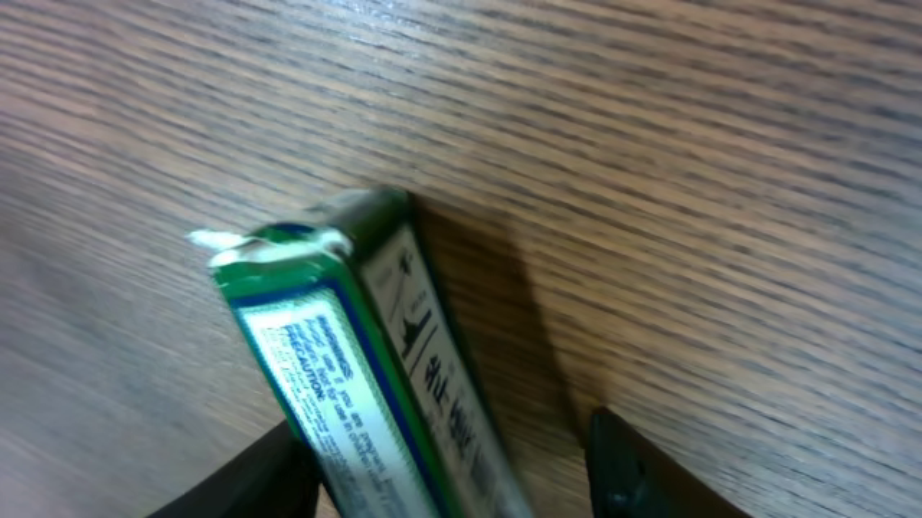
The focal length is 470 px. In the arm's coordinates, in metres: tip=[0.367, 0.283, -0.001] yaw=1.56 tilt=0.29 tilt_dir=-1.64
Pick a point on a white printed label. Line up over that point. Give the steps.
White printed label: pixel (298, 325)
Going straight down, the gripper lands at: (455, 428)
Error right in the picture ≈ -0.016 m
Error up in the picture ≈ 0.035 m
Picture right, in the arm's axes = (cos(yaw), sin(yaw)) = (cos(1.56), sin(1.56)) = (0.011, 1.000)
Picture up, in the arm's axes = (-sin(yaw), cos(yaw)) = (-1.000, 0.011)
Move = error right * picture right + error up * picture up = -0.016 * (0.011, 1.000) + 0.035 * (-1.000, 0.011) = (-0.035, -0.016) m
New position = tip + move = (0.367, 0.283) + (-0.035, -0.016) = (0.332, 0.267) m
Length of the move = sqrt((-0.035)^2 + (-0.016)^2) = 0.038 m
Lined up before the move (within 0.02 m)? 0.038 >= 0.02, so no
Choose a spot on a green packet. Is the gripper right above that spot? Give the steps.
Green packet: pixel (324, 279)
Going straight down, the gripper lands at: (455, 428)
Error right in the picture ≈ -0.011 m
Error up in the picture ≈ 0.042 m
Picture right, in the arm's axes = (cos(yaw), sin(yaw)) = (cos(1.56), sin(1.56)) = (0.011, 1.000)
Picture up, in the arm's axes = (-sin(yaw), cos(yaw)) = (-1.000, 0.011)
Move = error right * picture right + error up * picture up = -0.011 * (0.011, 1.000) + 0.042 * (-1.000, 0.011) = (-0.042, -0.011) m
New position = tip + move = (0.367, 0.283) + (-0.042, -0.011) = (0.325, 0.272) m
Length of the move = sqrt((-0.042)^2 + (-0.011)^2) = 0.043 m
Lined up (within 0.02 m)? 0.043 >= 0.02, so no
